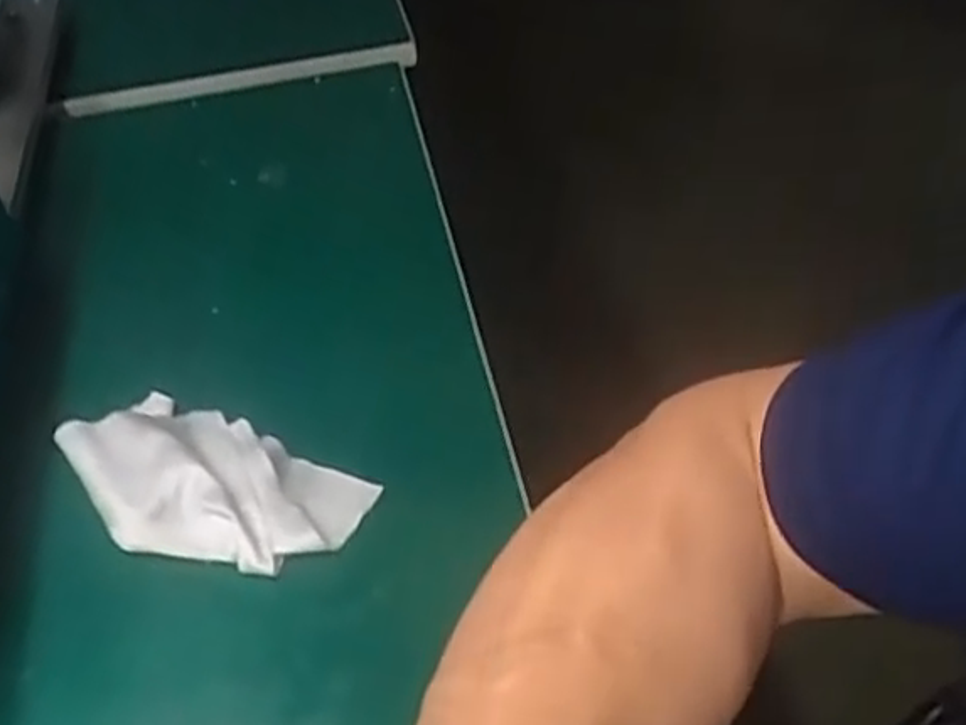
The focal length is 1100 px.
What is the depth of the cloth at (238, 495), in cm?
44.4
